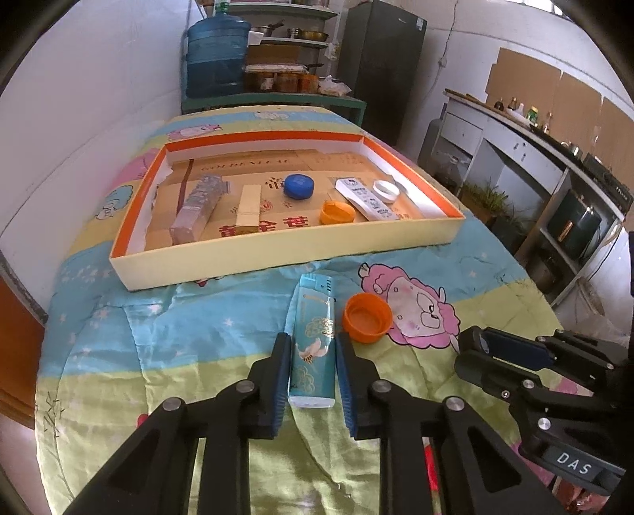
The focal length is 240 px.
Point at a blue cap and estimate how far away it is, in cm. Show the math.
Pixel: (298, 185)
Opposite edges: (282, 186), (314, 186)
Apparent size = 314 - 282 = 32 px
Real size ~ 3.0 cm
Depth = focal length * real size / apparent size = 240 * 3.0 / 32 = 22.5 cm
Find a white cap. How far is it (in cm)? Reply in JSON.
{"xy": [386, 191], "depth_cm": 25.0}
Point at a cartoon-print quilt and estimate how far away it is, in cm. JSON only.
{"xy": [159, 337], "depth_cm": 12.0}
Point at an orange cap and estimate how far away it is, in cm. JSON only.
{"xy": [368, 317], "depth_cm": 14.8}
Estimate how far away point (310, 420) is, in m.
0.107
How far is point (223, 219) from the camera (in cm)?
19.4
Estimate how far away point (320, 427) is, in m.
0.105
